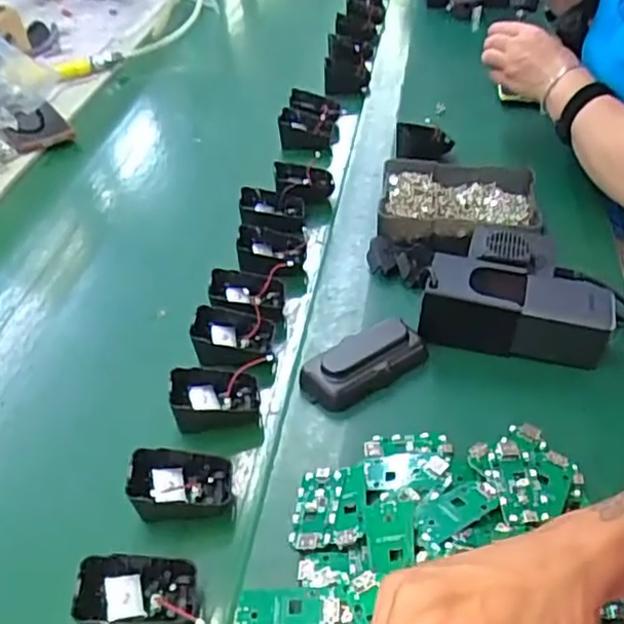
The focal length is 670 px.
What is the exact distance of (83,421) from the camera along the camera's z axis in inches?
24.23

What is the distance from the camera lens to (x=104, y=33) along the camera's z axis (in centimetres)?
128.2

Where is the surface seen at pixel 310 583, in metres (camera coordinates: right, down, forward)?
(-0.001, 0.170, 0.408)

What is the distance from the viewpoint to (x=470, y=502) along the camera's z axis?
43.6cm

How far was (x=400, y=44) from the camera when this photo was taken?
110.9 centimetres

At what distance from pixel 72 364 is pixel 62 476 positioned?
0.10 meters

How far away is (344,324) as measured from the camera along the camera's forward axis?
23.74 inches

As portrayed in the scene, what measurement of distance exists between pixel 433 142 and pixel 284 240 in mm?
256

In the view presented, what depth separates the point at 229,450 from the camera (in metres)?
0.54

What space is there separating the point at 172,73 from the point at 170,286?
0.46m

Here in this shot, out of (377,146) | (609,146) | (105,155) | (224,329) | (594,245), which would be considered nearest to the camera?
(224,329)

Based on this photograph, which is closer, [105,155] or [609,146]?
[609,146]

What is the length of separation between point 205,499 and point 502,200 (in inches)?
17.15

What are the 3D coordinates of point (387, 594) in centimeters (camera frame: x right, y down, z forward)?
(3.1, 11.6, 26.5)

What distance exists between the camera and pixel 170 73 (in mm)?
1239

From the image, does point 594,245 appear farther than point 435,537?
Yes

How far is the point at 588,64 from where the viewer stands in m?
0.77

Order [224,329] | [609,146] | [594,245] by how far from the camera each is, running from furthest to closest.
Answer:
[594,245]
[609,146]
[224,329]

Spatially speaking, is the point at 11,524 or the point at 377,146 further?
the point at 377,146

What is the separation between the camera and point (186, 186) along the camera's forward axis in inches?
36.70

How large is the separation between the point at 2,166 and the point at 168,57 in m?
0.43

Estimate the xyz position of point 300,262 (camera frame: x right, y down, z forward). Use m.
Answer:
(-0.010, -0.048, 0.681)

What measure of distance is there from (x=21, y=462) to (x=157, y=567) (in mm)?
206
